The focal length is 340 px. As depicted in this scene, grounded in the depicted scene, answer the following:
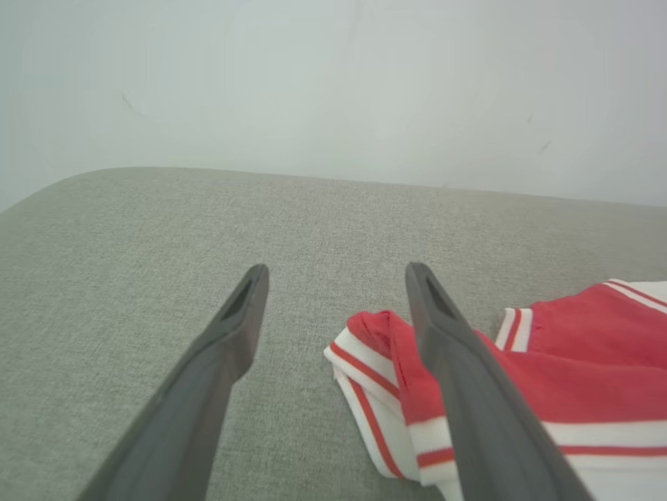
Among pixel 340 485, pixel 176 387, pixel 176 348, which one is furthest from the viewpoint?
pixel 176 348

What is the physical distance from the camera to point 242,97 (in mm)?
481

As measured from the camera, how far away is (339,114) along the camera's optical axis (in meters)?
0.48

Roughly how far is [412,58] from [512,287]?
34.0cm

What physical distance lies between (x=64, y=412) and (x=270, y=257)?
5.29 inches

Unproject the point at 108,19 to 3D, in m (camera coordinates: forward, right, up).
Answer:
(0.440, -0.297, 0.304)

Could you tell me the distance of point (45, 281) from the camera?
21.0cm

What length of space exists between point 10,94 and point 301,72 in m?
0.47

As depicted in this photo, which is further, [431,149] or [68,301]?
[431,149]

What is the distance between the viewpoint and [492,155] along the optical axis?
18.89 inches

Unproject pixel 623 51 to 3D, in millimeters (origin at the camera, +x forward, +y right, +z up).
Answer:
(386, 341, 234)

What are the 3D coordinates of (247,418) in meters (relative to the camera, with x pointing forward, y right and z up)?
(0.142, -0.037, -0.073)

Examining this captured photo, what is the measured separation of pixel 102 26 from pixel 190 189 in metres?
0.33

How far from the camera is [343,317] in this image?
18.7cm

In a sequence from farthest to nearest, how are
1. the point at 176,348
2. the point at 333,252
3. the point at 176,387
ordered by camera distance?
the point at 333,252, the point at 176,348, the point at 176,387

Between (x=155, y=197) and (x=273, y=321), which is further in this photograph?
(x=155, y=197)

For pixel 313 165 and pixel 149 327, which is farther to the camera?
pixel 313 165

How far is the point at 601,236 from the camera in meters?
0.27

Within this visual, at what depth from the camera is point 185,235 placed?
250 millimetres

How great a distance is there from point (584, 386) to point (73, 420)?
8.49 inches

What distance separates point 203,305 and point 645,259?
1.024 feet

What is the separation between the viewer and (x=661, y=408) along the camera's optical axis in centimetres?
11.8

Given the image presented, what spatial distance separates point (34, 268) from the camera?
220 millimetres
